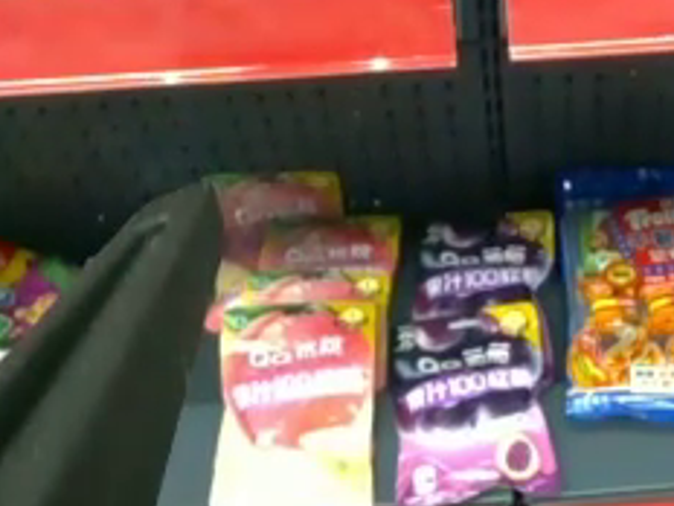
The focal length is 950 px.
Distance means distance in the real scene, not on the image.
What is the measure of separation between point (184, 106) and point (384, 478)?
1.175 ft

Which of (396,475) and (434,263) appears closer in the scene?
(396,475)

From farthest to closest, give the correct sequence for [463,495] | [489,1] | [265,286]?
[265,286]
[463,495]
[489,1]

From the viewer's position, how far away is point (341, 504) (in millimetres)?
669

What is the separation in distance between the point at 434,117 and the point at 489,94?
5.1 centimetres

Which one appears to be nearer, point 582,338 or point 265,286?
point 582,338

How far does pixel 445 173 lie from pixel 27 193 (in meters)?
0.376

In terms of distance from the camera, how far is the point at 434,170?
0.836m

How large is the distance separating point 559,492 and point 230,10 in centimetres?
41.1

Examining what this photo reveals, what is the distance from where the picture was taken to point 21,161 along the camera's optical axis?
90.3 cm

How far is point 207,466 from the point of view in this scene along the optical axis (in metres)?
0.719

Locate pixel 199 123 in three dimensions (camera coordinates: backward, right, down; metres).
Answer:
(-0.847, -0.110, -0.108)

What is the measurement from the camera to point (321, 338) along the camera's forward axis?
736mm

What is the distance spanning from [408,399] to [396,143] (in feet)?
0.761

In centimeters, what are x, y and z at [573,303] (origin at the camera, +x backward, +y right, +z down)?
(-71.6, 18.2, 3.9)

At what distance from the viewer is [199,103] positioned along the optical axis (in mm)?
831

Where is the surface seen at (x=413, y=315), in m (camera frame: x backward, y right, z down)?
(-0.768, 0.064, 0.050)

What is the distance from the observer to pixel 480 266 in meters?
0.777

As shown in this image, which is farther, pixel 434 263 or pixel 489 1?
pixel 434 263

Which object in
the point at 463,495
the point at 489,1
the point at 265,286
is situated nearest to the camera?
the point at 489,1

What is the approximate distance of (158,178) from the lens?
34.77 inches

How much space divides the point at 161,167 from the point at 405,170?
8.39 inches

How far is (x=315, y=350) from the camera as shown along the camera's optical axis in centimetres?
73.0
